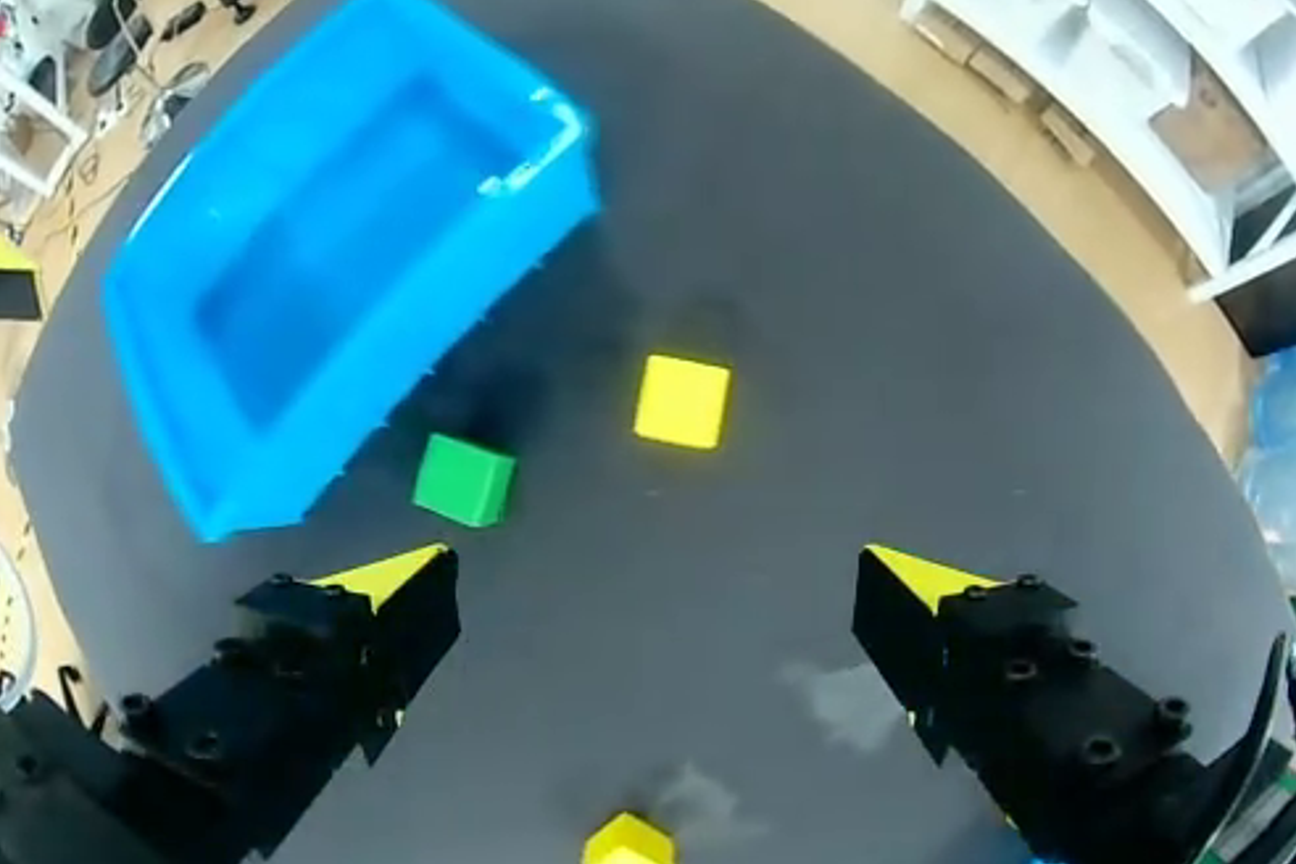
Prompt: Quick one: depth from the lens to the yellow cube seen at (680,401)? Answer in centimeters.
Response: 20.5 cm

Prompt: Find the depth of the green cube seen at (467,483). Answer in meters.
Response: 0.202 m

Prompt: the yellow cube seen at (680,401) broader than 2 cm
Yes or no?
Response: yes

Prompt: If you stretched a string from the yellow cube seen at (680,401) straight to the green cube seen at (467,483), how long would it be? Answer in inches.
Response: 3.5 in

